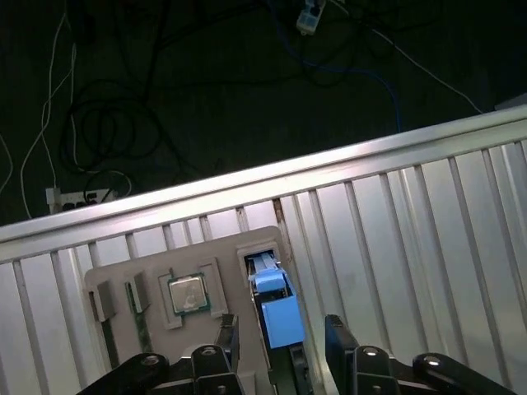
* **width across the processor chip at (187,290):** 3.3 centimeters.
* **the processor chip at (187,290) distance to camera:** 32.1 centimeters.
